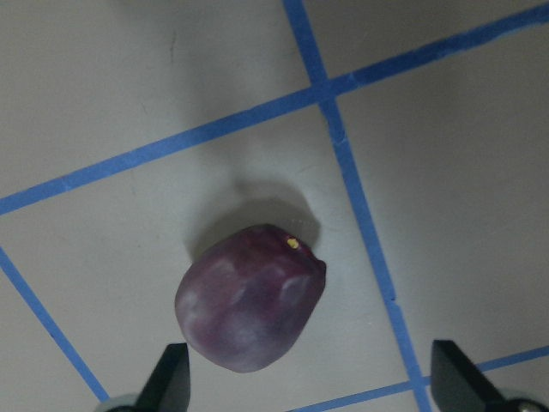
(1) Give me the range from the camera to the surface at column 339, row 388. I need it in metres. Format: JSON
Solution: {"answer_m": 0.313}
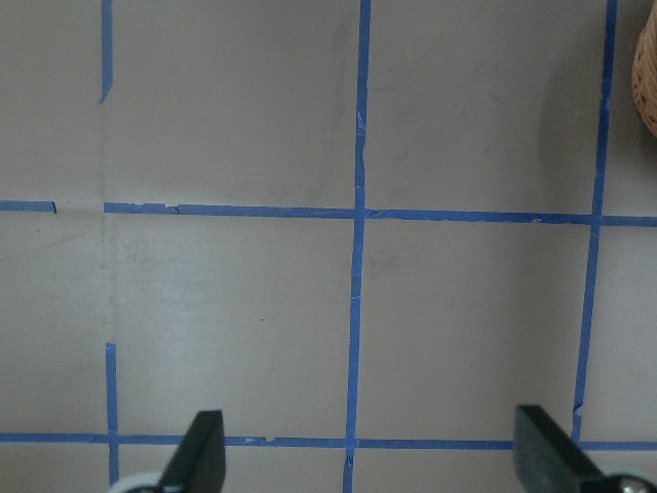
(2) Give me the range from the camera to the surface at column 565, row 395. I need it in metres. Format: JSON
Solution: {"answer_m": 0.496}
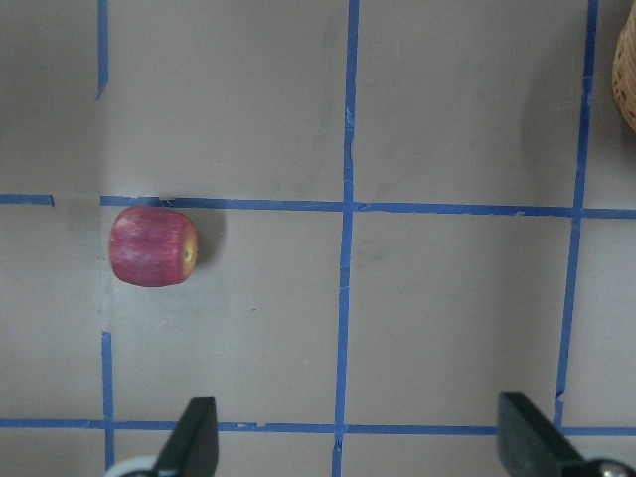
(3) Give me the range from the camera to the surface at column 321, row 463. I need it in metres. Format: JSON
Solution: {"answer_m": 0.501}
